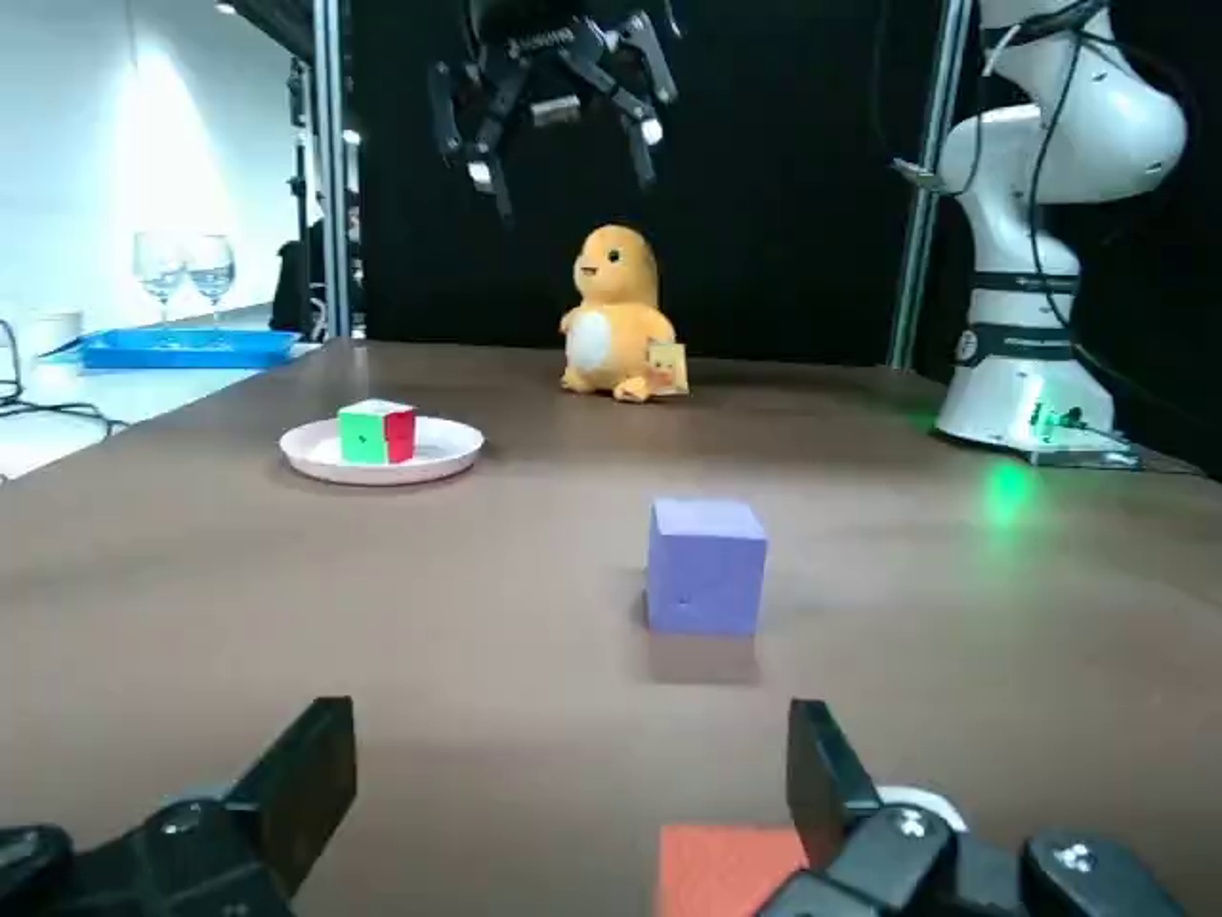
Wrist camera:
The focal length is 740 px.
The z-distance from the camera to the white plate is 72.6 centimetres.
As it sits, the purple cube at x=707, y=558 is 6.1 centimetres tall.
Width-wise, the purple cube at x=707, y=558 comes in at 6.2 centimetres.
